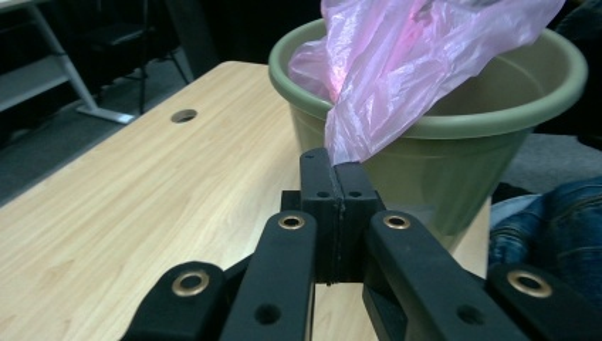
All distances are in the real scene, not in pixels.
### distance pixel (300,115) and pixel (567,60)
~17.8 cm

### Compare the depth of pixel (6,188) and pixel (361,242). Which is farther?
Pixel (6,188) is farther.

### Tell which is farther away: pixel (504,233) or pixel (567,60).
Pixel (504,233), I'd say.

### Which one is closer up, pixel (101,87) or pixel (87,37)?
Pixel (87,37), by the look of it.

### Pixel (300,115) is how far from the camera?
21.0 cm.

### how far apart pixel (361,242) and pixel (87,37)
I'd say 232.1 cm.

